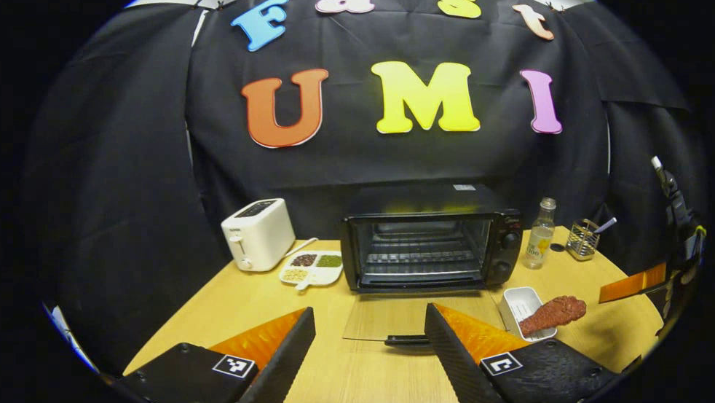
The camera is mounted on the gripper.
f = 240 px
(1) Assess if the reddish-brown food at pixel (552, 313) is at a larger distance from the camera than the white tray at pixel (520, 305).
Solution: no
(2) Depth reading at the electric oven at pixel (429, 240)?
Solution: 54cm
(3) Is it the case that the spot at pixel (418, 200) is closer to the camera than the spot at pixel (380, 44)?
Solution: yes
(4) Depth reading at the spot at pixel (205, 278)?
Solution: 66cm
